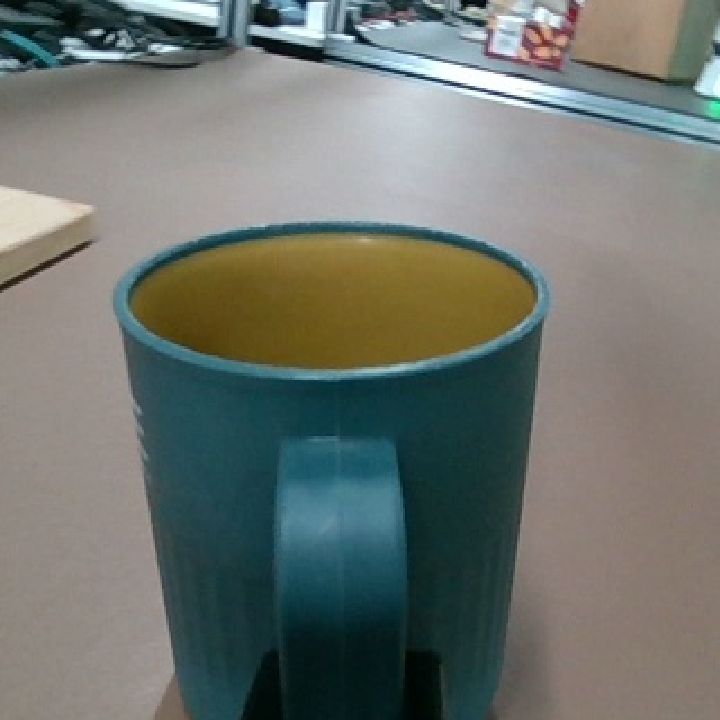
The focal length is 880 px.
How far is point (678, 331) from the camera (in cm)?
49.9
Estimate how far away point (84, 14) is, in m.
1.160
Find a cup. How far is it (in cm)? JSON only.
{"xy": [336, 374], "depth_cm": 13.2}
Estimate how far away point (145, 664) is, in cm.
20.0
